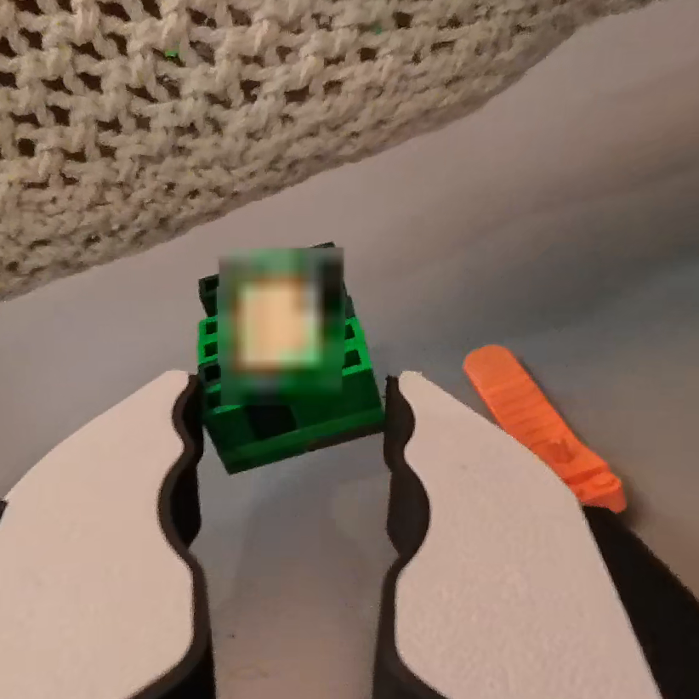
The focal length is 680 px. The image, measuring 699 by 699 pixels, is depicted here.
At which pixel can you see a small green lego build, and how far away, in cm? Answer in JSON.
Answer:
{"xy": [293, 433], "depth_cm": 12.6}

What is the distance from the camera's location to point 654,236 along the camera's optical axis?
25.2 cm

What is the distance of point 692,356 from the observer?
0.681ft

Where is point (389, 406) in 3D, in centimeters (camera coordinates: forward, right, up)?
(12.6, 0.7, -1.1)

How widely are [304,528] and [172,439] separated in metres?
0.103

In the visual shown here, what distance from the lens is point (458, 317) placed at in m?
0.250

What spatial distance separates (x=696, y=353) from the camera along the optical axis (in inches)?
8.18

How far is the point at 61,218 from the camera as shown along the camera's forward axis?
5.46 inches

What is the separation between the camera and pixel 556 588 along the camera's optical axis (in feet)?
0.263

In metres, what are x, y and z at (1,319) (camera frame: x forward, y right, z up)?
(0.359, -0.189, 0.014)

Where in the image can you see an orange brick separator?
(541, 433)

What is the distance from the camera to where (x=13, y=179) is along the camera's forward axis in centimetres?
13.2

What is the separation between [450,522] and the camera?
9.0 centimetres
